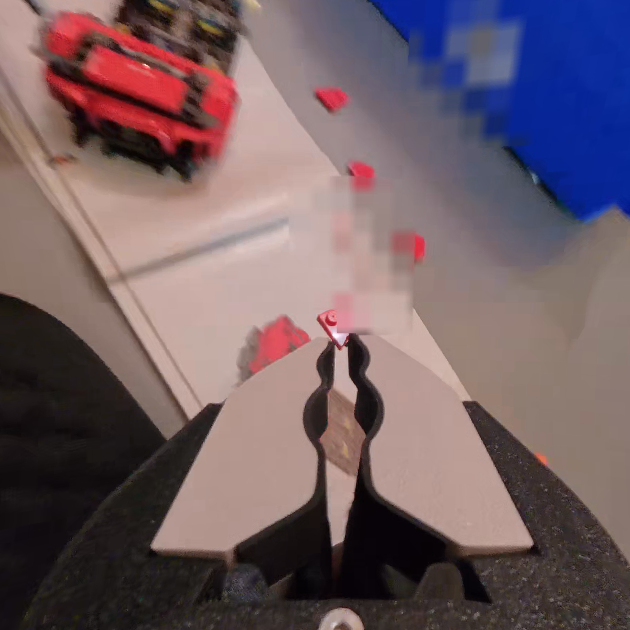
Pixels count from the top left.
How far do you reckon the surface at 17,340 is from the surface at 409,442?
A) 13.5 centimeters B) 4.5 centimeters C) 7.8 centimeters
A
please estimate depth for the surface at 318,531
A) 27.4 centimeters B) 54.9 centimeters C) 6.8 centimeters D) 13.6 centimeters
C
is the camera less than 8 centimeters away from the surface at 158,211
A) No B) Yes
A
